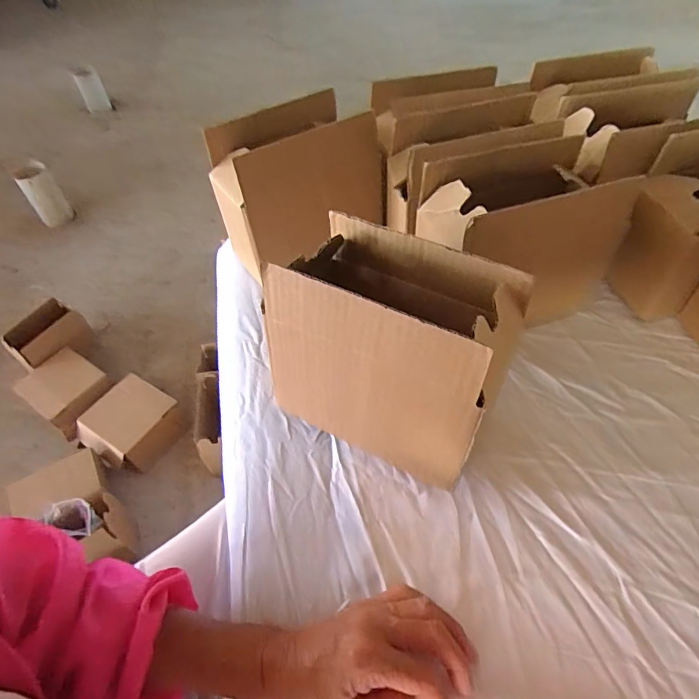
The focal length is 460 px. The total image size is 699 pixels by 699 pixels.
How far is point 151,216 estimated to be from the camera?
6.031 ft

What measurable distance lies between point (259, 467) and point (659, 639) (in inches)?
12.67

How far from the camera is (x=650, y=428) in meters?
0.417

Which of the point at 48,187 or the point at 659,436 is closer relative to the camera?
the point at 659,436

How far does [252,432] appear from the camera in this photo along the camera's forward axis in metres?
0.438

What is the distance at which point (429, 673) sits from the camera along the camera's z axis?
27.2 centimetres

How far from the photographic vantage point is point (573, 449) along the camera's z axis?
1.324ft

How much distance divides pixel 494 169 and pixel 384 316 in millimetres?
246

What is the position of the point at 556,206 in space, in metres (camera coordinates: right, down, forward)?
(0.170, -0.117, 0.379)

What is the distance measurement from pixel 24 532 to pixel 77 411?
90.4cm

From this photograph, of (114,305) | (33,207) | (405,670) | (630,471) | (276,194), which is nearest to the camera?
(405,670)

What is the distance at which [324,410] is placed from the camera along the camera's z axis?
39.7cm

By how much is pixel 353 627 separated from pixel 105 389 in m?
1.067

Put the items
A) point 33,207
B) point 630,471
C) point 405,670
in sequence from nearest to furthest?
point 405,670, point 630,471, point 33,207

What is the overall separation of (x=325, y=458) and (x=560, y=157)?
1.218ft

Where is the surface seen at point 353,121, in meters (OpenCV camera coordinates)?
(0.004, -0.234, 0.474)

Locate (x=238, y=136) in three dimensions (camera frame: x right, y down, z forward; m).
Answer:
(-0.133, -0.255, 0.554)

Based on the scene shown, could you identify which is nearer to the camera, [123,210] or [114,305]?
[114,305]

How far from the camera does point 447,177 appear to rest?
0.432 metres

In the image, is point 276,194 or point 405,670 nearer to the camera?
point 405,670

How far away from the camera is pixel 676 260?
0.439m

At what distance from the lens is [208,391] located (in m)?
1.068

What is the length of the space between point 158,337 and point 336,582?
122.0cm
